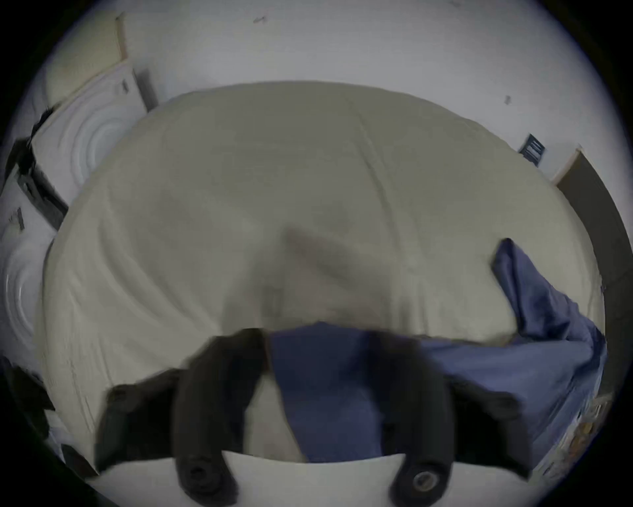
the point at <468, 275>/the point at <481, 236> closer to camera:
The point at <468, 275>
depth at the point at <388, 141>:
226 mm
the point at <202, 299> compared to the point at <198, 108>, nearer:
The point at <202, 299>
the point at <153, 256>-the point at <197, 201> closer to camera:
The point at <153, 256>
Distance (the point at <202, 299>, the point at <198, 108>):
553 mm
